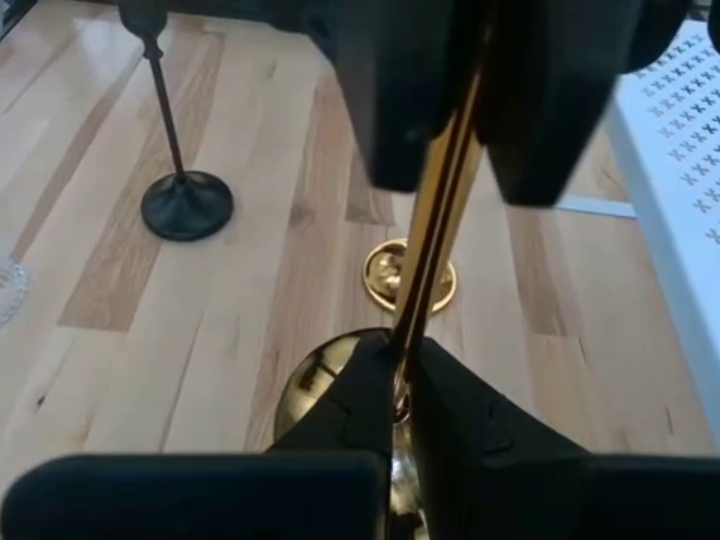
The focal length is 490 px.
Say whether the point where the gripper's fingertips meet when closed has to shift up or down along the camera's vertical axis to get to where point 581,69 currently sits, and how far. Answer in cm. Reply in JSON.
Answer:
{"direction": "up", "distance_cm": 4.0}

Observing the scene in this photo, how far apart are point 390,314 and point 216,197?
0.513 feet

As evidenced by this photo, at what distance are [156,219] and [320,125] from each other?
0.174 metres

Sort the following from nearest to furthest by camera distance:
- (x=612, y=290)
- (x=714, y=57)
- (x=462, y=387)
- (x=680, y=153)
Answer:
1. (x=462, y=387)
2. (x=680, y=153)
3. (x=714, y=57)
4. (x=612, y=290)

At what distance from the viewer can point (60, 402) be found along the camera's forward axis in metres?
0.276

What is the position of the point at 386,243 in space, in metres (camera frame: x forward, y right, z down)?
(0.360, 0.019, -0.019)

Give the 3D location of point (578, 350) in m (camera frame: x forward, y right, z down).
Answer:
(0.329, 0.147, 0.054)

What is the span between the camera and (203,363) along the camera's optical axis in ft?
0.980

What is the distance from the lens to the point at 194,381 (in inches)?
11.48

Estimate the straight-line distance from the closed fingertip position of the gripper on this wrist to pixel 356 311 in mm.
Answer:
223

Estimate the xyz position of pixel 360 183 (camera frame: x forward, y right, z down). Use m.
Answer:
(0.405, 0.001, -0.071)

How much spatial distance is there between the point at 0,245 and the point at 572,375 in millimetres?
399

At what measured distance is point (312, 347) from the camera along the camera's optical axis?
31.3 cm

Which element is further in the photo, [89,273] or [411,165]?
[89,273]

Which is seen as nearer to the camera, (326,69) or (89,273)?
(89,273)

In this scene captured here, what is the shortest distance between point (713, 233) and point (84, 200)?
39.1 cm

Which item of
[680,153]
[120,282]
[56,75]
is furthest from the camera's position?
[56,75]

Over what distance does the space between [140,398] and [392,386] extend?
24.9cm

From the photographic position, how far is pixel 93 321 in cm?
30.9

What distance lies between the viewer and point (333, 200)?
0.391 m

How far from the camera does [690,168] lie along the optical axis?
0.684ft

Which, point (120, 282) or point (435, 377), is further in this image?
point (120, 282)

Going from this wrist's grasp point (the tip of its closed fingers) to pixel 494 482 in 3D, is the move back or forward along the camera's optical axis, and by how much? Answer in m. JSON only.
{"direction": "back", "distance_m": 0.056}

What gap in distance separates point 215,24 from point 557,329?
469mm

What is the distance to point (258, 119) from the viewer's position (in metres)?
0.443

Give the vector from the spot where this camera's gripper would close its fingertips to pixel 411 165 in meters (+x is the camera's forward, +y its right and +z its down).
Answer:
(-0.051, -0.004, -0.032)

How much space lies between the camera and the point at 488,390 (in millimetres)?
78
